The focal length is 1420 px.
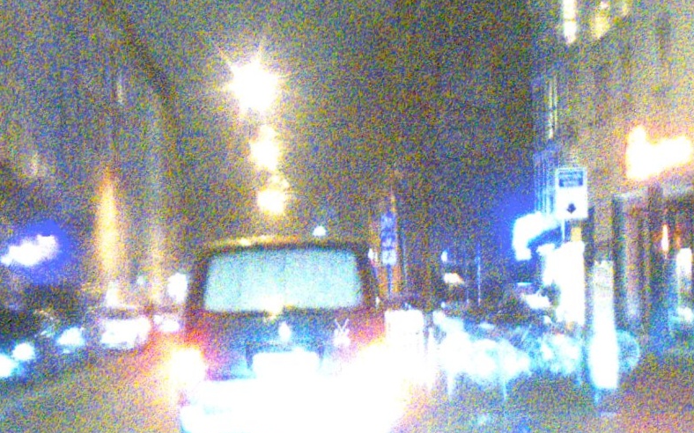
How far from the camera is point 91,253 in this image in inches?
2592

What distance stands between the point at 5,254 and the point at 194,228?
32.5 metres

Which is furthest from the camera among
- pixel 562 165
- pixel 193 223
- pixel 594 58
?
pixel 594 58

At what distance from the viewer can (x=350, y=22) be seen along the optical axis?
139 feet

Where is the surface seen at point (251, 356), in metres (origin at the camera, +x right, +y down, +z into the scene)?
(-0.78, 1.09, 11.58)

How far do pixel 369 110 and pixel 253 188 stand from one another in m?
28.6

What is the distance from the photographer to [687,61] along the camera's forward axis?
1010 inches

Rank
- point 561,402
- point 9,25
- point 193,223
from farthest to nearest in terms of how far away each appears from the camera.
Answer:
point 9,25 > point 561,402 > point 193,223

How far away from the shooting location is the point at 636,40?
29443 millimetres

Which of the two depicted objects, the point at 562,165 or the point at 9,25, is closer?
the point at 562,165

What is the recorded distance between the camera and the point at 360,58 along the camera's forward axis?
40779 mm

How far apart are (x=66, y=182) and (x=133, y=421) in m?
43.2

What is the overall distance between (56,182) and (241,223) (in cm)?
4767

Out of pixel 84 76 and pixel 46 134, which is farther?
pixel 84 76

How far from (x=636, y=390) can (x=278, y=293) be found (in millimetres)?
9710

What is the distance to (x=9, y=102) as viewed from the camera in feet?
156

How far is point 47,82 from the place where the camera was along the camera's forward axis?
56.0 metres

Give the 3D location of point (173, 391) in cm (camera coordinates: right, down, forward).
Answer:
(-143, 137, 1163)

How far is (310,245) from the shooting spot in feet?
38.5

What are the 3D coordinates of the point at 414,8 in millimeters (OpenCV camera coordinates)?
(1977, -5815, 42162)

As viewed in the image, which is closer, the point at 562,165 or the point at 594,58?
the point at 562,165

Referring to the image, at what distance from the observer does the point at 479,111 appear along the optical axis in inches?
2703

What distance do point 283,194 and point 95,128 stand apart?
58.0 metres
